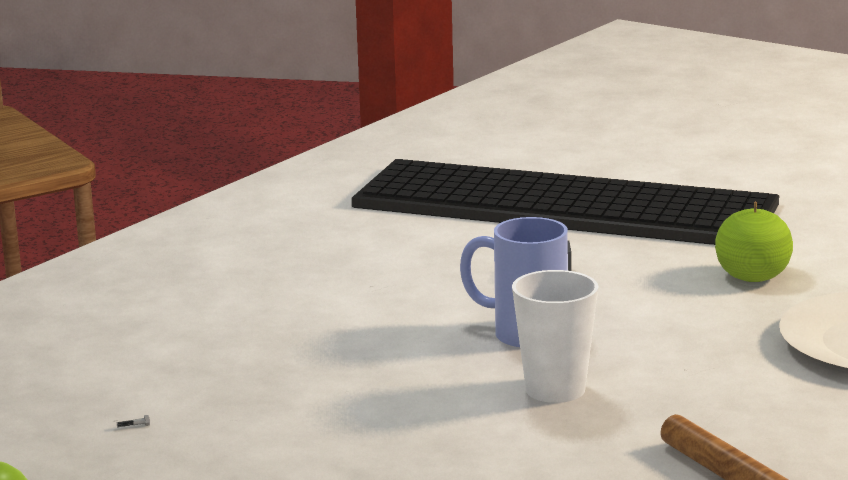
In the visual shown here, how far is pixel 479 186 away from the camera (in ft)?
6.824

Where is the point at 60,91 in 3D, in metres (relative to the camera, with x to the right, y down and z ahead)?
(-0.941, -0.384, 5.017)

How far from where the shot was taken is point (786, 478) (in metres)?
1.442

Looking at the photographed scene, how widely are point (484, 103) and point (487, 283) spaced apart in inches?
23.02

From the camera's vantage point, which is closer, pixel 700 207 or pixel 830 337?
pixel 830 337

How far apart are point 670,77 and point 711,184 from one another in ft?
1.347

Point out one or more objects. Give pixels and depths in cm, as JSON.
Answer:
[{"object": "cup", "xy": [555, 332], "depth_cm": 159.3}]

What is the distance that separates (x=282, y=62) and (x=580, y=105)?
2729mm

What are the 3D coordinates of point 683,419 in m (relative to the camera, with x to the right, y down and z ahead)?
(0.205, 0.142, 1.533)

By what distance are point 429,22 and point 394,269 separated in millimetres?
1931

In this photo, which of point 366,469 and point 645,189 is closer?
point 366,469

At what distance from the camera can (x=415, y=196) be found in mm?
2056

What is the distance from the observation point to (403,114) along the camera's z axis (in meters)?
2.382

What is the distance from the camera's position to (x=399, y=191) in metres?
2.072

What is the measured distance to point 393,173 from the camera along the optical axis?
6.978ft

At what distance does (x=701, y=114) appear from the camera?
235.0 cm

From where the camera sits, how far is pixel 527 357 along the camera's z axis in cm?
161.9

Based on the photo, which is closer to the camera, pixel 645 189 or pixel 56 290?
pixel 56 290
